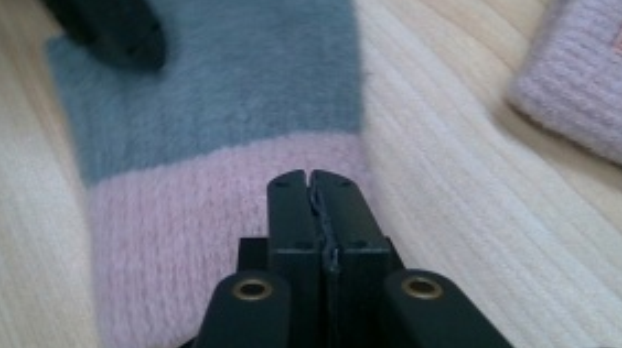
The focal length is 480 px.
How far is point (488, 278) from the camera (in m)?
0.137
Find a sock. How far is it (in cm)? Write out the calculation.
Location: (188, 133)
Opposite edges: (78, 156), (360, 104)
Apparent size = √((360 − 78)² + (156 − 104)²) = 287 px
Actual size ≈ 9.5 cm
Distance from the camera = focal length × actual size / apparent size = 480 × 9.5 / 287 = 15.9 cm
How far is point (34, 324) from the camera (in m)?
0.141
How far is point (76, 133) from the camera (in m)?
0.162
